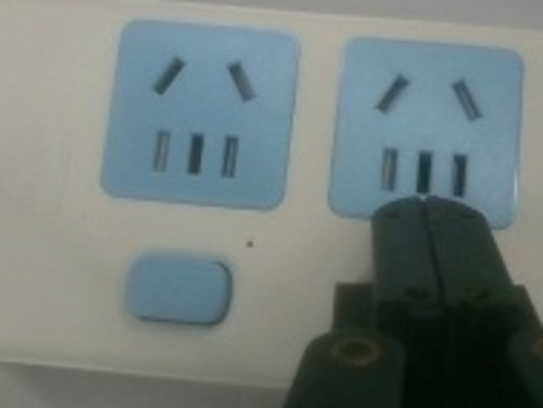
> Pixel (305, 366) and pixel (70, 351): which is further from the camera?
Pixel (70, 351).
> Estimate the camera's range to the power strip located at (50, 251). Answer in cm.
About 11.9 centimeters.
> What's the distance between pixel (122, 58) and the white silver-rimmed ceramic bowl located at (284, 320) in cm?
Not in this picture.
